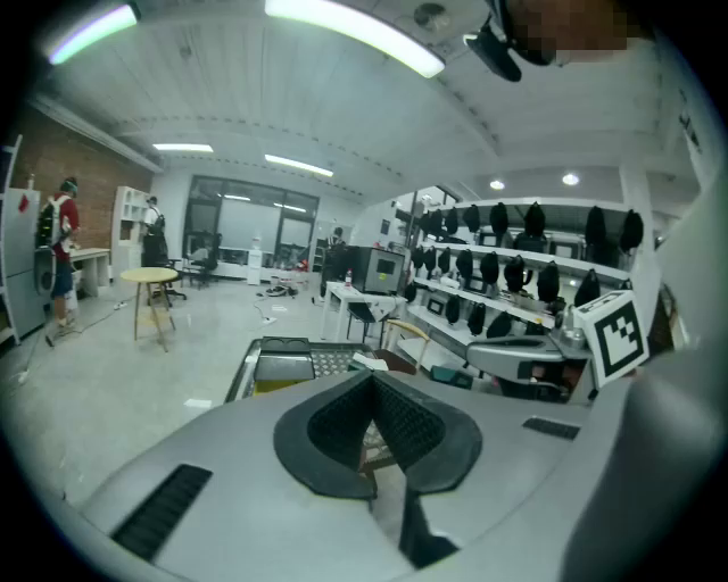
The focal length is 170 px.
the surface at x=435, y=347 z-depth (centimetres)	229.1
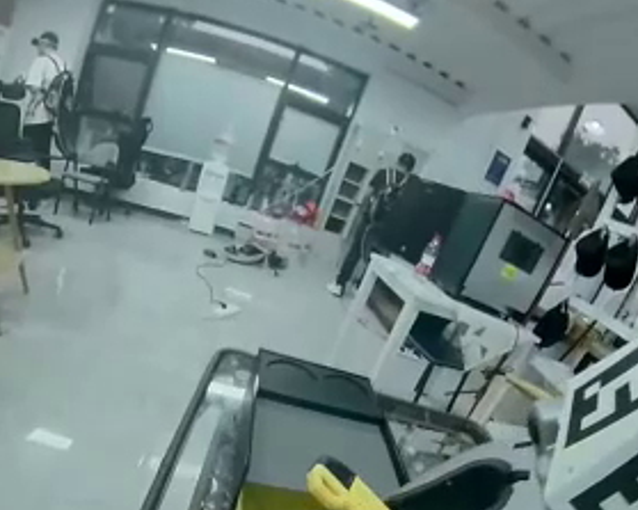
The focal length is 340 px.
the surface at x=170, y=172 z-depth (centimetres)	438.8
